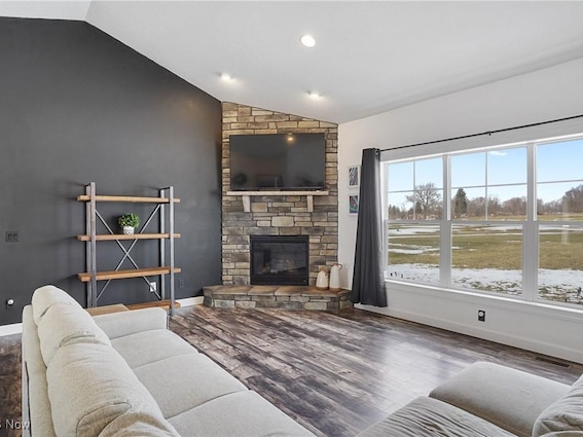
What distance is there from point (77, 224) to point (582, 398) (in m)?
4.74

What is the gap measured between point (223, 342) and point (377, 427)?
98.8 inches

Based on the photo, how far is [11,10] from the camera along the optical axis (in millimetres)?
3859

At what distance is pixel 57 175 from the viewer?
13.8 feet

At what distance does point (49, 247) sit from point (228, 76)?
9.46ft

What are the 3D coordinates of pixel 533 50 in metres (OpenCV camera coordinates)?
(2.00, -1.38, 2.94)

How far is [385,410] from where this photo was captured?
229 centimetres

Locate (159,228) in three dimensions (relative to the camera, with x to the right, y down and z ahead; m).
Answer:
(-1.76, 0.14, 4.94)

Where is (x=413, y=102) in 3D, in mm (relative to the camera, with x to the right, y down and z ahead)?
(1434, -1359, 4212)

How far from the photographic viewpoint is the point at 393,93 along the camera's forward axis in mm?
4069

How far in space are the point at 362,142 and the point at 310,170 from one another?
0.81m

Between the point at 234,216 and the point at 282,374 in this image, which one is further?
the point at 234,216

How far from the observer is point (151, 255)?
4899 mm

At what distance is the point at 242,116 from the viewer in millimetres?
5415

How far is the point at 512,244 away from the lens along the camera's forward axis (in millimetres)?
3604

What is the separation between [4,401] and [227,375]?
1.78 m

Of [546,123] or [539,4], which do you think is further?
[546,123]

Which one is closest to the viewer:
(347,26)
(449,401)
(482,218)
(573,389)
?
(573,389)

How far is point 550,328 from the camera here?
3183 mm

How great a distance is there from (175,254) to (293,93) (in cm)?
269

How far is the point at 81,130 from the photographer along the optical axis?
437cm

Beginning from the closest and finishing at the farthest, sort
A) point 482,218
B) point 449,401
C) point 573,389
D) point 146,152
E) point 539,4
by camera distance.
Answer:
point 573,389, point 449,401, point 539,4, point 482,218, point 146,152

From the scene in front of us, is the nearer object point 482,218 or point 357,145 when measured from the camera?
point 482,218
